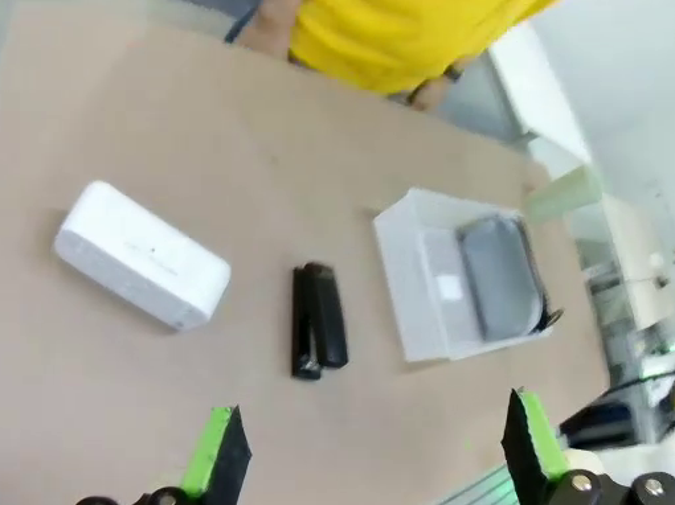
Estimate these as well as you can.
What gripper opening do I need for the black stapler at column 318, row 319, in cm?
approximately 5.2 cm
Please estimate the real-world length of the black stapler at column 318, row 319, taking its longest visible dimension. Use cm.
approximately 11.9 cm
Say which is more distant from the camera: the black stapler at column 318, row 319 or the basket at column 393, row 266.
the basket
